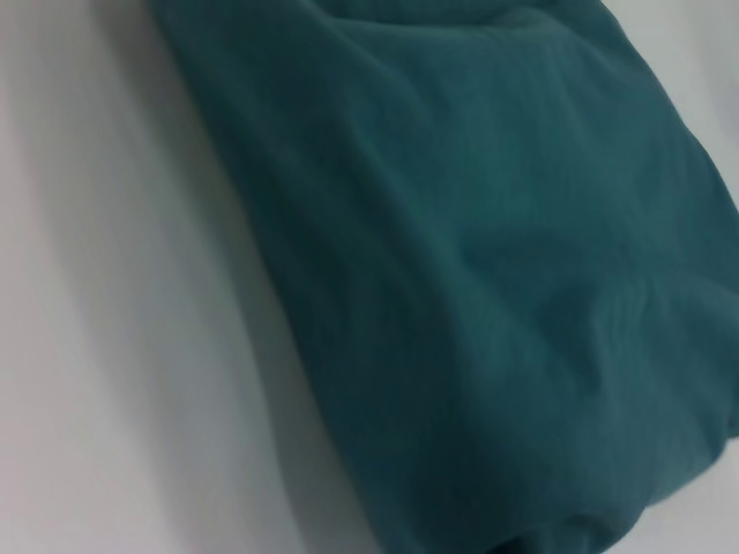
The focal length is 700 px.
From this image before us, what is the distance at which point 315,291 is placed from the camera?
7.68 inches

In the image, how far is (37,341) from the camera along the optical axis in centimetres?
16.3

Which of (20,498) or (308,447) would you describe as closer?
(20,498)

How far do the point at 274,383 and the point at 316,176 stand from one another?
0.195 ft

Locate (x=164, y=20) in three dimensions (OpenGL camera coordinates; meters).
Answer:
(-0.054, 0.071, -0.193)

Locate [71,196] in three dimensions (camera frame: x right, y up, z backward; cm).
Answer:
(-7.2, 2.1, -17.5)

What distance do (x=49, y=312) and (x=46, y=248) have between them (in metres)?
0.015

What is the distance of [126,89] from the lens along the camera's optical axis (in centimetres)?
19.1

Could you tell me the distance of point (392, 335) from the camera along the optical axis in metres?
0.193

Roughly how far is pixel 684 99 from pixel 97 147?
0.365 meters

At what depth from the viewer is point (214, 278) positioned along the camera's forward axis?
194 mm

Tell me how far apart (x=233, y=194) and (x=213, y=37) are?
0.043 metres

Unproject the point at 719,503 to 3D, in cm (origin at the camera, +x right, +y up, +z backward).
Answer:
(17.2, -10.7, -34.0)

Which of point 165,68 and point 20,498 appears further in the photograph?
point 165,68

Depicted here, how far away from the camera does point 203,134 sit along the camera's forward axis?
202mm

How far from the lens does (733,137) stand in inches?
18.24

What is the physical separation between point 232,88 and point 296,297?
2.33 inches

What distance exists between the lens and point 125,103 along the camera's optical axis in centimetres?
18.9

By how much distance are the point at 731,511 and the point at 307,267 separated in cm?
27.4

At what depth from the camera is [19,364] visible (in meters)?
0.159
